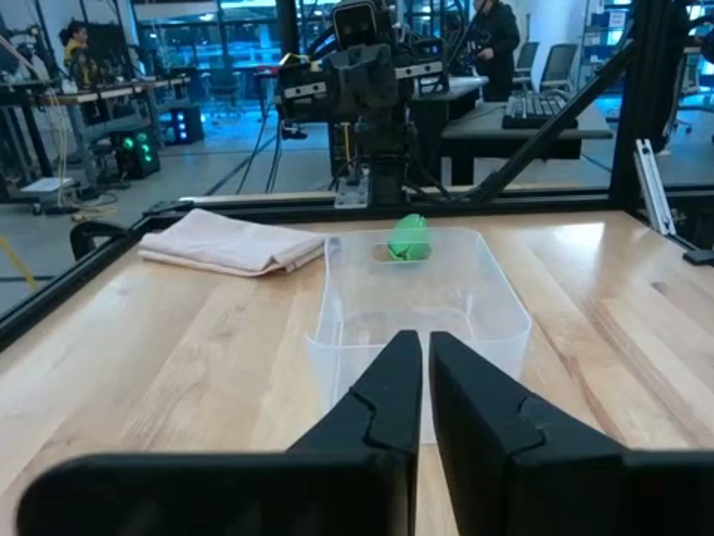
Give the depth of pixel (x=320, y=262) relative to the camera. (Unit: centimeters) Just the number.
59.8
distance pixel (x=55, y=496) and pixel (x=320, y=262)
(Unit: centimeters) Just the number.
56.2
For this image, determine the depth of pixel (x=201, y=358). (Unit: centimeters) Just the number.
42.3
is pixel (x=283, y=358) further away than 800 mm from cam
No.
